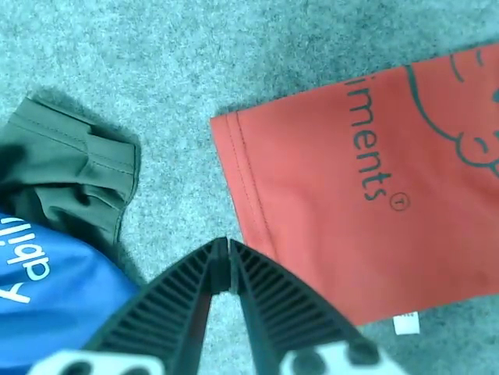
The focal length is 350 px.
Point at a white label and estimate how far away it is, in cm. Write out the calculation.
Position in the image: (406, 323)
Opposite edges: (394, 326), (418, 322)
Span in pixels = √((418 - 394)² + (326 - 322)²) = 24 px
Physical span ≈ 1.6 cm
Depth = focal length · physical span / span in pixels = 350 · 1.6 / 24 = 23.3 cm
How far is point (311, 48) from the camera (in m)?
0.203
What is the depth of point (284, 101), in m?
0.205
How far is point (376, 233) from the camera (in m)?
0.222
